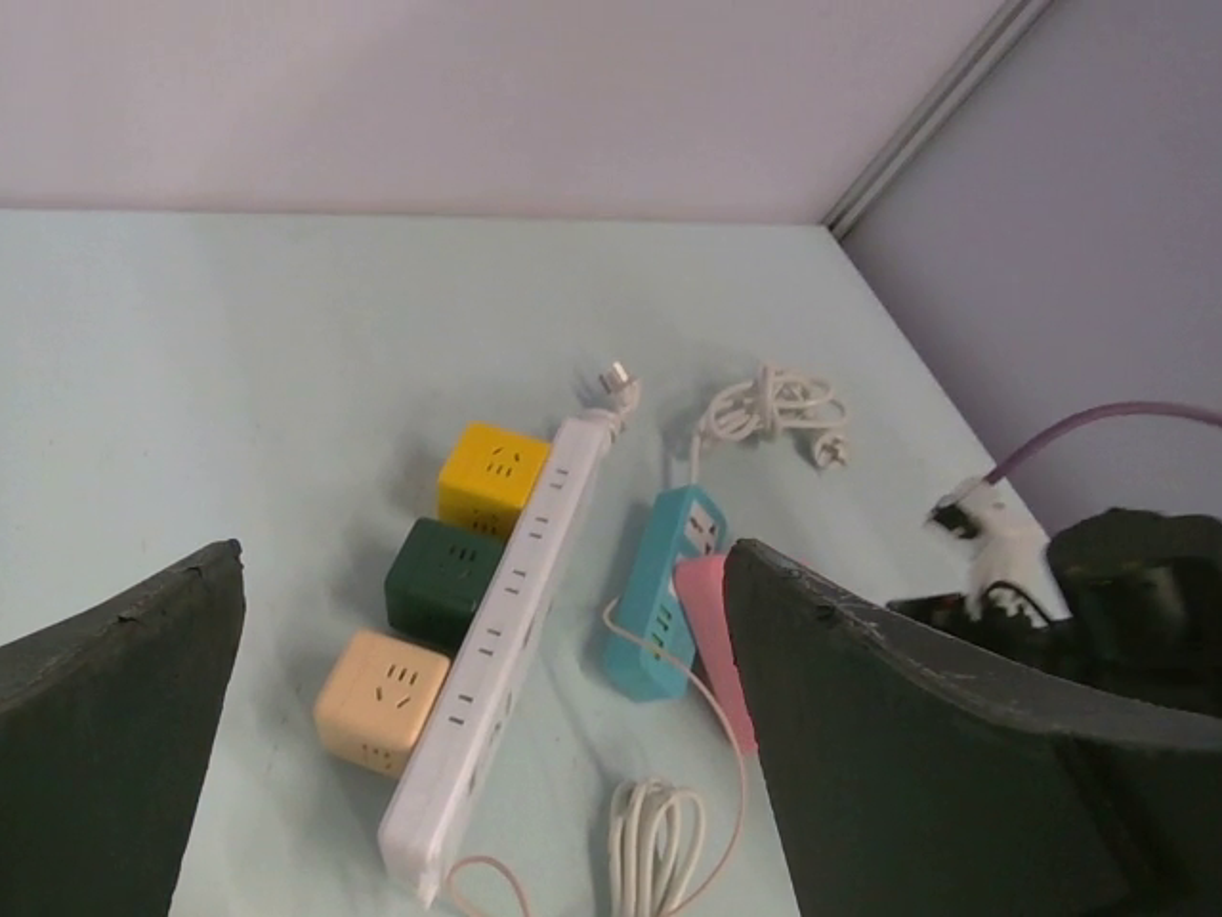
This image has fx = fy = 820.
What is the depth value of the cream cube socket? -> The camera is separated from the cream cube socket by 425mm.
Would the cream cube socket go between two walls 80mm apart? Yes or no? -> Yes.
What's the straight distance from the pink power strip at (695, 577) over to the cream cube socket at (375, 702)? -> The estimated distance from the cream cube socket at (375, 702) to the pink power strip at (695, 577) is 234mm.
